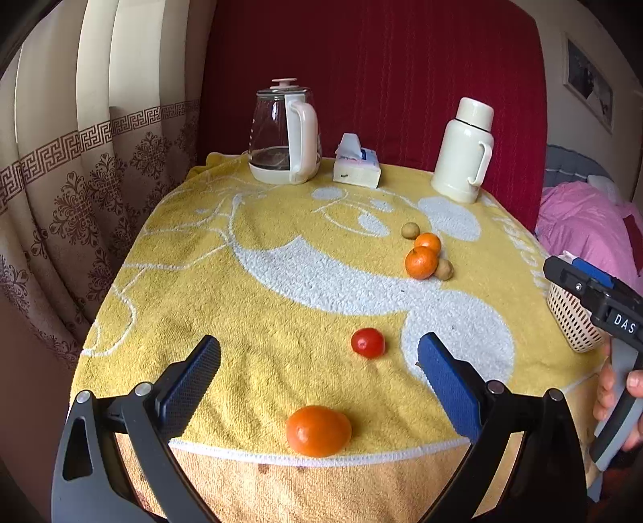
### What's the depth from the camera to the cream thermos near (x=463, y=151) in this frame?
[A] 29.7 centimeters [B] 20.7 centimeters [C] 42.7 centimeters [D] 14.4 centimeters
[C]

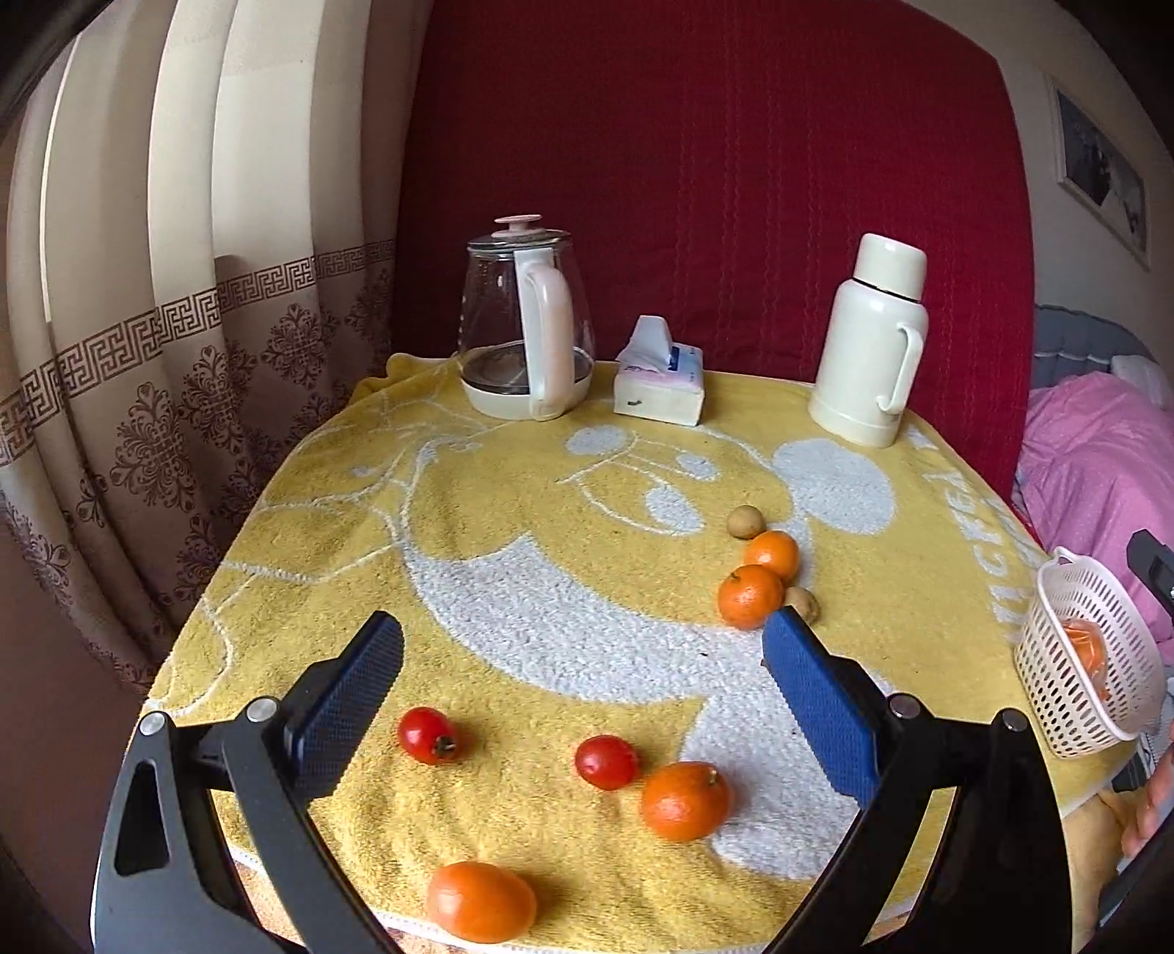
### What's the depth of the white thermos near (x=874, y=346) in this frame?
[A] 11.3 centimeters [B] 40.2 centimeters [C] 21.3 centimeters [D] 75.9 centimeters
[B]

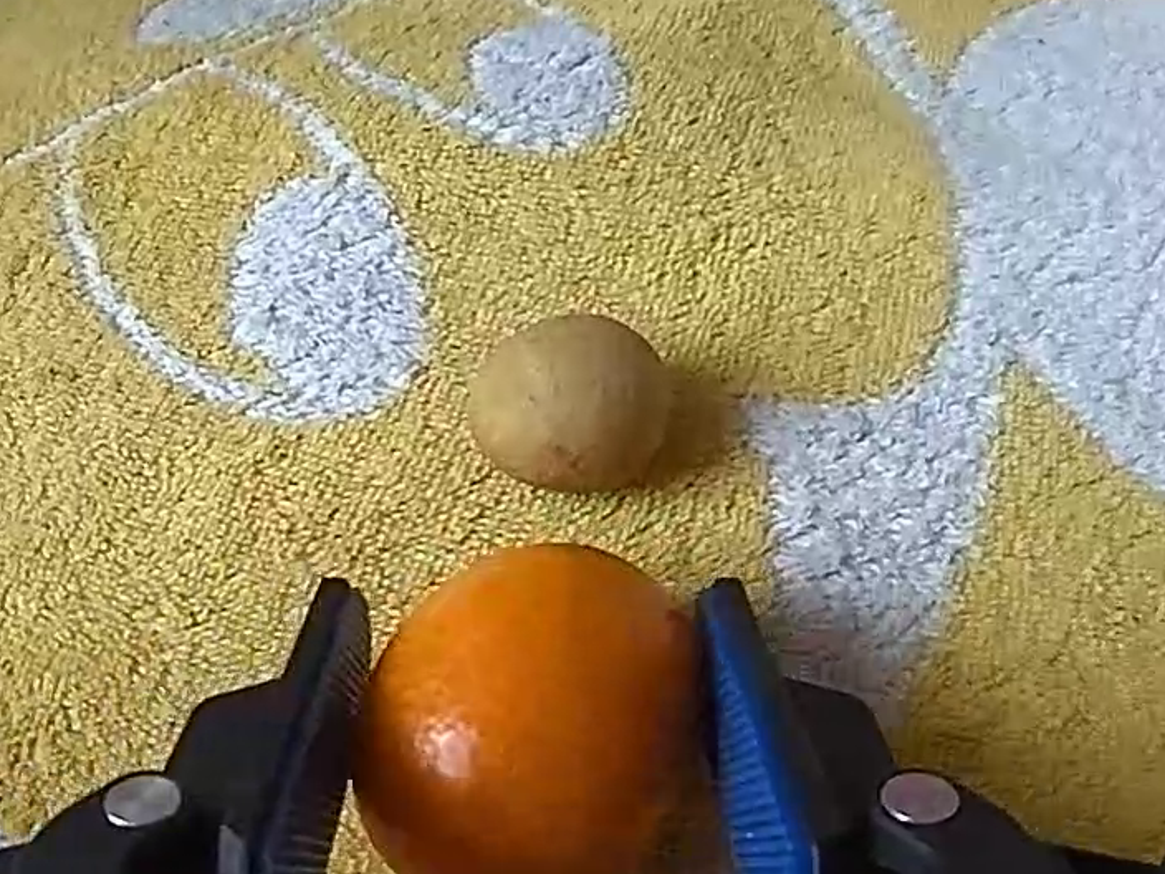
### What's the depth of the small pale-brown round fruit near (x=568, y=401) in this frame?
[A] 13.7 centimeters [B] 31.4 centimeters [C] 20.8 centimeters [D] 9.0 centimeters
[A]

